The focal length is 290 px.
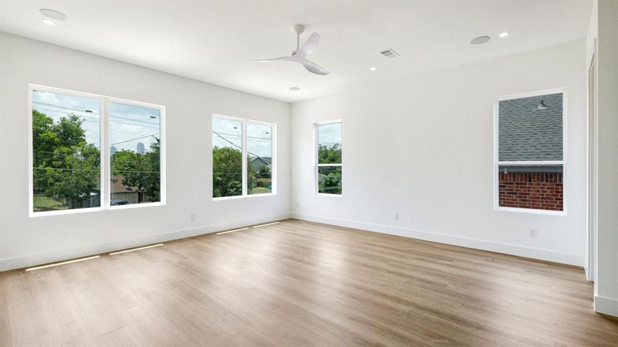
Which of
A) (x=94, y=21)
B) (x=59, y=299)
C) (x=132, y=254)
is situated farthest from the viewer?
(x=132, y=254)

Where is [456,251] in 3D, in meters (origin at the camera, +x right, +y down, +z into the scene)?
(2.21, 1.17, 4.41)

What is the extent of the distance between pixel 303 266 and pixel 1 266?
367 centimetres

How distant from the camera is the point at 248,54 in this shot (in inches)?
168

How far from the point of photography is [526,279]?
3.32 meters

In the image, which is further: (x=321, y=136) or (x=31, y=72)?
(x=321, y=136)

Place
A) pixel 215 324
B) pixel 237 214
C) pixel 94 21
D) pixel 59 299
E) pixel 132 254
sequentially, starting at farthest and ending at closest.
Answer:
pixel 237 214
pixel 132 254
pixel 94 21
pixel 59 299
pixel 215 324

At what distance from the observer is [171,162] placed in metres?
5.21

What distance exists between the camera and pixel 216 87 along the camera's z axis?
19.4 ft

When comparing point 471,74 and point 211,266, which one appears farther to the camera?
point 471,74

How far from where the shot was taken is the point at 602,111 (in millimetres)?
2535

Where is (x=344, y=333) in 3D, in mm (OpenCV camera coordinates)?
(266, 1205, 2219)

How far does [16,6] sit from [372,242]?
537 centimetres

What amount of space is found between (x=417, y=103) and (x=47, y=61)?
5587 millimetres

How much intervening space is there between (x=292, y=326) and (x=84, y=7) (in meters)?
3.73

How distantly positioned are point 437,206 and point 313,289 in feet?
9.74

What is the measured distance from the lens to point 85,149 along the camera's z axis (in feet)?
14.2

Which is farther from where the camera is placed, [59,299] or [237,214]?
[237,214]

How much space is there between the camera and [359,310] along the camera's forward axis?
2578mm

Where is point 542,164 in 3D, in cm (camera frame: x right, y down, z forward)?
(323, -12, 409)

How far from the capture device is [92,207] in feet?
14.5

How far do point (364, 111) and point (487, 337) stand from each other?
4.58 meters

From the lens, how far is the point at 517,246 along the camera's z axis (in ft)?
13.8
